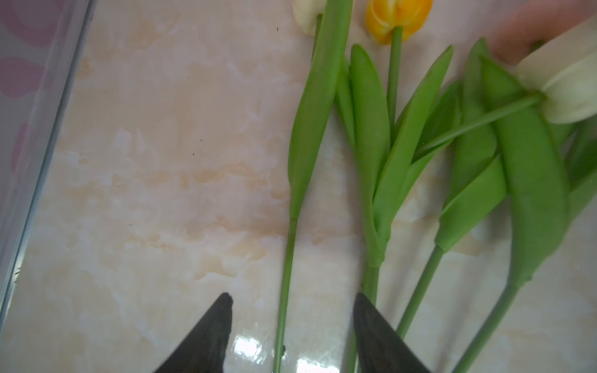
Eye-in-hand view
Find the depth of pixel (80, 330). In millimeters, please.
Around 140 millimeters.

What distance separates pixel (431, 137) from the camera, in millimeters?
Its depth is about 120 millimeters.

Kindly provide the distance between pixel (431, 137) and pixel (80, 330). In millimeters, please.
~252 millimeters

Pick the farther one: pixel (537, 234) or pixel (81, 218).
Pixel (81, 218) lies farther out.

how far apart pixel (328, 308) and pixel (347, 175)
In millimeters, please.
About 78 millimeters, straight-line.

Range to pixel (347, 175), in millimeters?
Roughly 131 millimeters from the viewpoint.

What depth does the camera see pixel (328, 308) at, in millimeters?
Looks like 129 millimeters.

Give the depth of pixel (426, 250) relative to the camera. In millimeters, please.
It's about 127 millimeters away.

